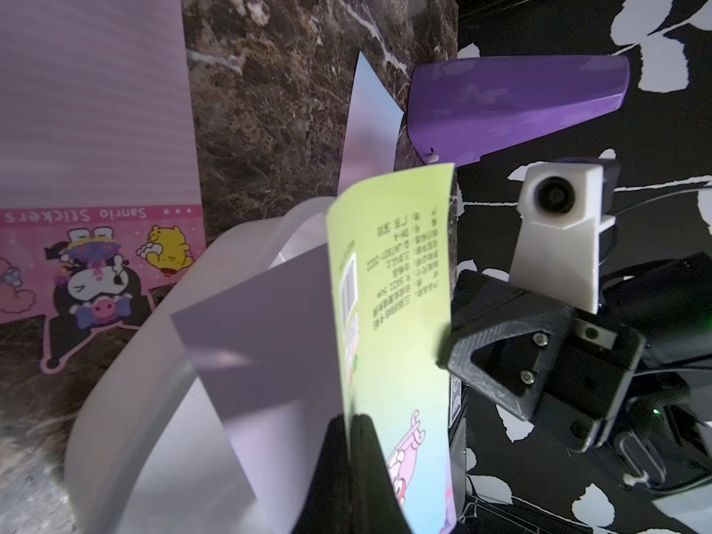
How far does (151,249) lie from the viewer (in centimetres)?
13.0

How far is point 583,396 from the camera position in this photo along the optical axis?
0.159 meters

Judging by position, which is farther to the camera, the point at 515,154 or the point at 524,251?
the point at 515,154

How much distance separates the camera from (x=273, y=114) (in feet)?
0.605

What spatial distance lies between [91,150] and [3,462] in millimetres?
106

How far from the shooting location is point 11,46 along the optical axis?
3.56 inches

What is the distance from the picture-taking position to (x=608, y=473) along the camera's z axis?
0.757ft

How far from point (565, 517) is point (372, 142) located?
827 mm

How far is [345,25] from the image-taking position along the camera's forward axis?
0.241m

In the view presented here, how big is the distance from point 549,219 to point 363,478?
163mm

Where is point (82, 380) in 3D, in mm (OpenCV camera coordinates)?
(-107, 41, 113)

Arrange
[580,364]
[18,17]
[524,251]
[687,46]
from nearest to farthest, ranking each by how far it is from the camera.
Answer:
[18,17] < [580,364] < [524,251] < [687,46]

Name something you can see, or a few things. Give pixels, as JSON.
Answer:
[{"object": "pale lilac sheet", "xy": [257, 360]}]

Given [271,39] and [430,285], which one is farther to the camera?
[271,39]

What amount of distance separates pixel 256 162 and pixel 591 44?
1.940 ft

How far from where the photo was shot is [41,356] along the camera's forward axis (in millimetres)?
103

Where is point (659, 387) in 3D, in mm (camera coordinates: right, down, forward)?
(201, 75, 210)

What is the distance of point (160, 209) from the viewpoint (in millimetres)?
132
